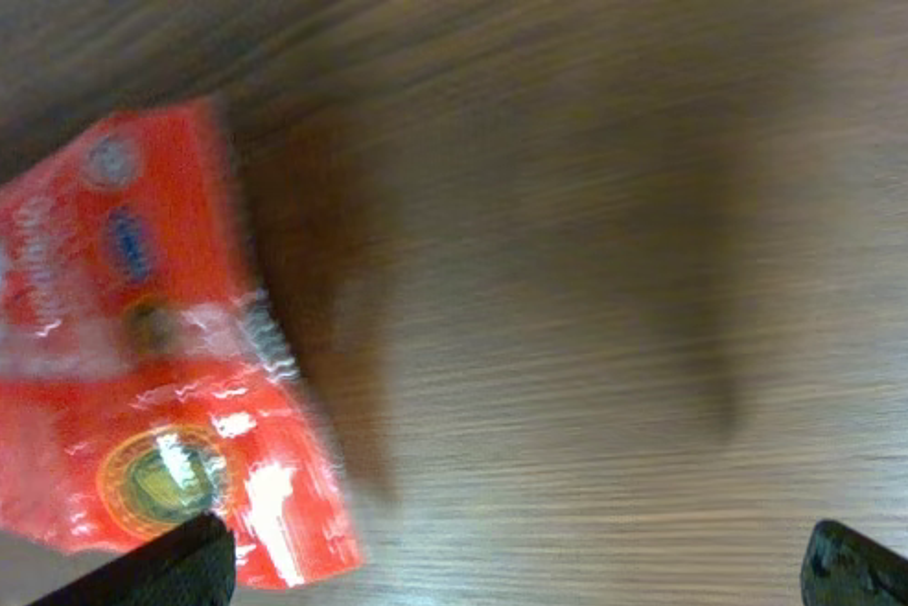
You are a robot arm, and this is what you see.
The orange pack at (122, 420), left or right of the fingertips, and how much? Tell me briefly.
My estimate is 85 mm to the left.
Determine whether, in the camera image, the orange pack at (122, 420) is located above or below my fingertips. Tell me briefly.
In the camera image, the orange pack at (122, 420) is above the fingertips.
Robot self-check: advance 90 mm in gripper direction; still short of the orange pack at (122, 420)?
No
